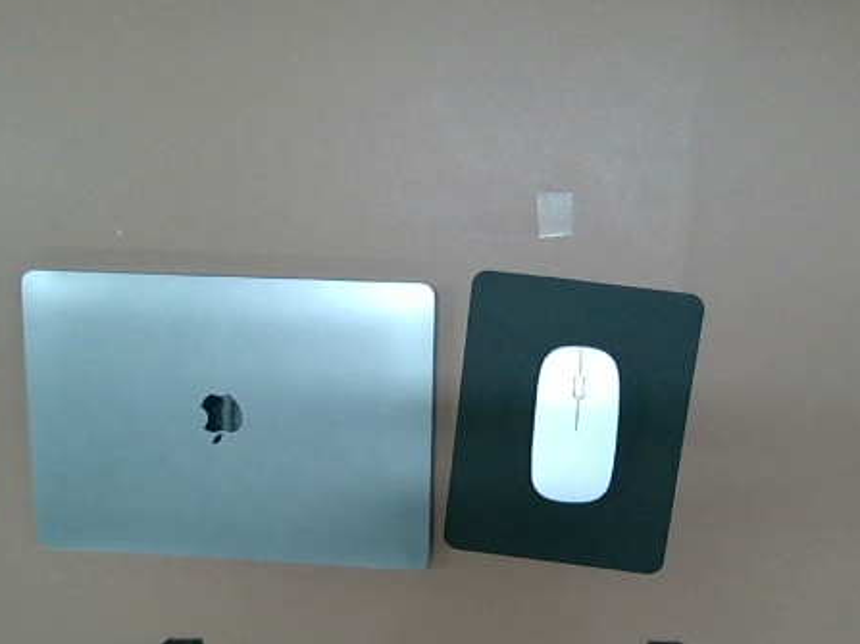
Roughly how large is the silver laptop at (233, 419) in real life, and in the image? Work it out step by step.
Actual size ~ 30.1 cm
Opposite edges: (29, 413), (431, 426)
Size in the image = sqrt((431 - 29)**2 + (426 - 413)**2) = 402 px
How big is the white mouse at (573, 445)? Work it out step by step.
Actual size ~ 11.5 cm
Opposite edges: (569, 503), (581, 346)
Size in the image = sqrt((581 - 569)**2 + (503 - 346)**2) = 157 px
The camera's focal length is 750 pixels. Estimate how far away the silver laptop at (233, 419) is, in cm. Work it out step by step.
Distance from the camera = focal length * actual size / size in the image = 750 * 30.1 / 402 = 56.2 cm
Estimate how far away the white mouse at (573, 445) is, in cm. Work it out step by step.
Distance from the camera = focal length * actual size / size in the image = 750 * 11.5 / 157 = 54.9 cm
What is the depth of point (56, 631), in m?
0.588
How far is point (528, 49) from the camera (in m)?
0.501
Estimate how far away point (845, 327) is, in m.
0.515
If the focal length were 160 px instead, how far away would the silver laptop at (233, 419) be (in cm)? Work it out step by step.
Distance from the camera = focal length * actual size / size in the image = 160 * 30.1 / 402 = 12.0 cm
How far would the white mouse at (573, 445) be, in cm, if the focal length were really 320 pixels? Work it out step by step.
Distance from the camera = focal length * actual size / size in the image = 320 * 11.5 / 157 = 23.4 cm
